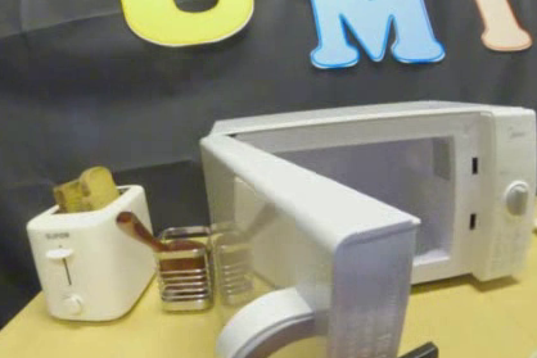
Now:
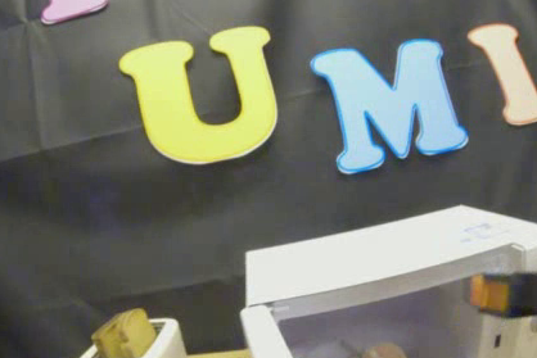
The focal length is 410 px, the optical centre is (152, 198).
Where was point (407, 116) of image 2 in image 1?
[383, 24]
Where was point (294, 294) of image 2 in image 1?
[257, 128]
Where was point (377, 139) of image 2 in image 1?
[351, 40]
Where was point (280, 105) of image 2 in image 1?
[257, 1]
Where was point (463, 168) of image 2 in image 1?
[438, 80]
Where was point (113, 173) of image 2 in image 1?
[89, 54]
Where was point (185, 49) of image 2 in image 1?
out of view
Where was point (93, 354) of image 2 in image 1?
[54, 211]
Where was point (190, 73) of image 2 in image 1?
out of view
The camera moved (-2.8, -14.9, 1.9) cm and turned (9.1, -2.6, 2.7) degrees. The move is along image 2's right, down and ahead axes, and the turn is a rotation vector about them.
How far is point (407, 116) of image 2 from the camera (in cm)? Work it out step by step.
In image 1: (383, 24)
Lens distortion: too large to triangulate
Depth by eye: about 79.1 cm
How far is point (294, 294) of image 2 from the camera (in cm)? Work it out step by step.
In image 1: (257, 128)
Lens distortion: too large to triangulate
Depth by eye: about 44.1 cm
